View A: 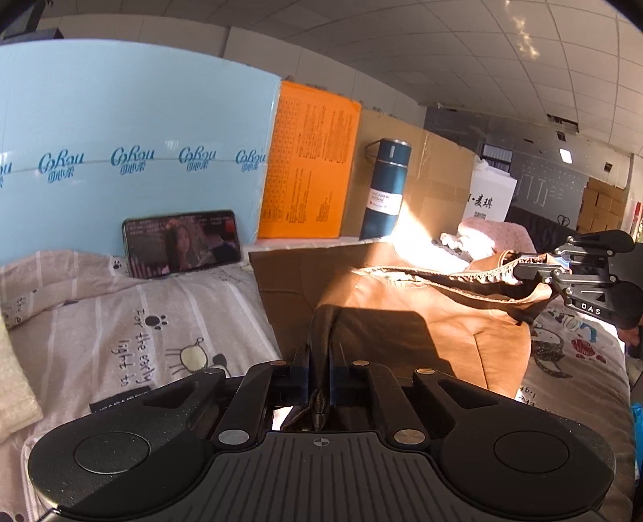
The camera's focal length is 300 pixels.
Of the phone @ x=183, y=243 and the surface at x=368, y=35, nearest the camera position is the phone @ x=183, y=243.
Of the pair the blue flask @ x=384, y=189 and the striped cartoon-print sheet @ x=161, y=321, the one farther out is the blue flask.
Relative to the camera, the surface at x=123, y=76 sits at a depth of 21.9 cm.
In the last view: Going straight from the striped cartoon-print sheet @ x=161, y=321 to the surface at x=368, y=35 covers 410.3 cm.
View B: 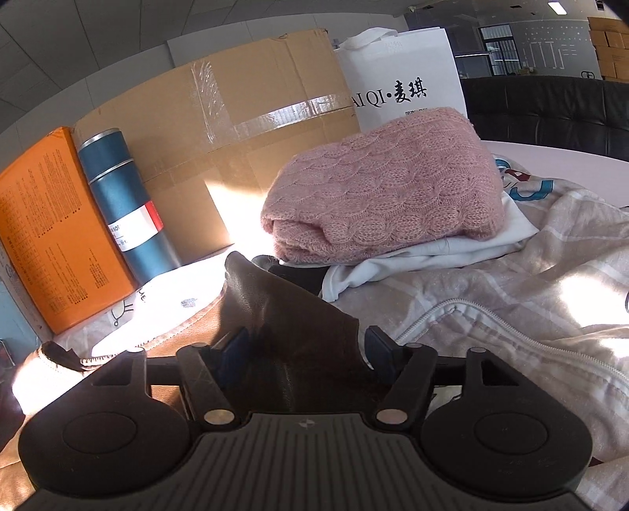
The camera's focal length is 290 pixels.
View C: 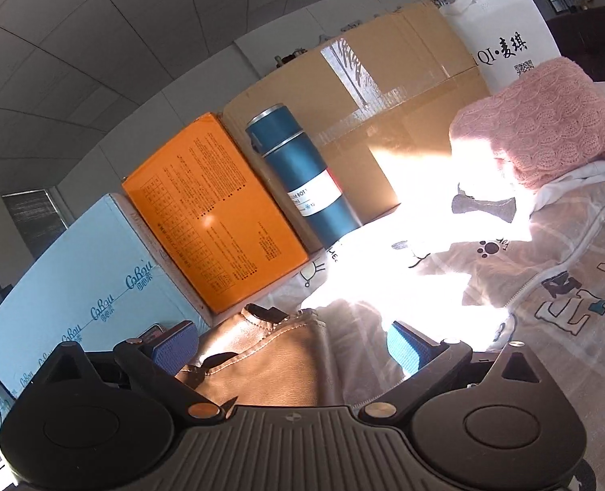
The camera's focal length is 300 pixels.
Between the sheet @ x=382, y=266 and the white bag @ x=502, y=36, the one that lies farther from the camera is the white bag.
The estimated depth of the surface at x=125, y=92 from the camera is 277.4 cm.
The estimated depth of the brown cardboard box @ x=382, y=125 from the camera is 43.1 cm.
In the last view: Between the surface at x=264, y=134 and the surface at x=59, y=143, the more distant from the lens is the surface at x=59, y=143.
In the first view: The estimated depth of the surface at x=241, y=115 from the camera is 36.4 cm.
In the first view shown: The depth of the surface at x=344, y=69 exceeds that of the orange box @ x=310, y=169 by 359.7 cm.
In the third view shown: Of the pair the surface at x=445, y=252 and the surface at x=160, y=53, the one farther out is the surface at x=160, y=53.
